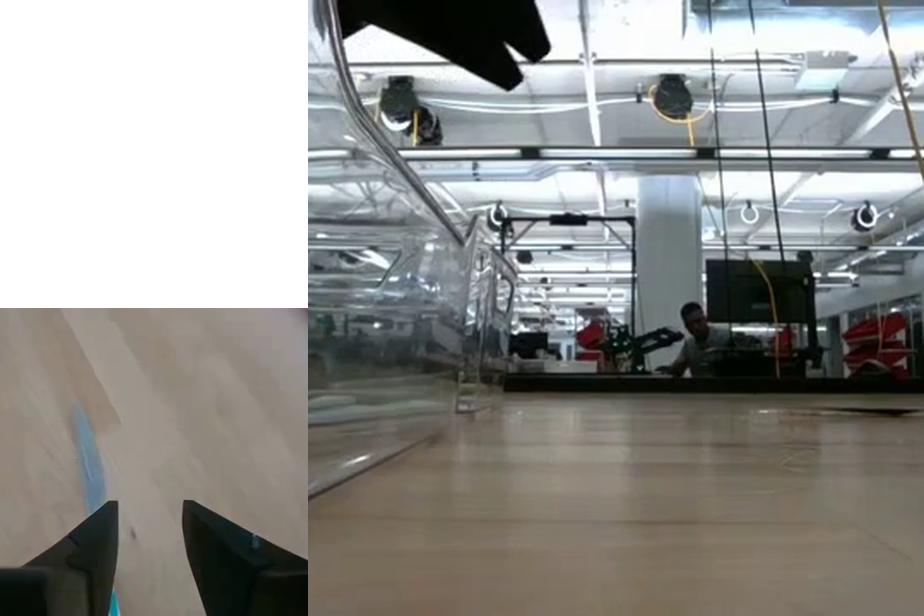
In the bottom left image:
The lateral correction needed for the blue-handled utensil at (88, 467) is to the left.
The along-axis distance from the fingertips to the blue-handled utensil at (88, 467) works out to 0.118 metres.
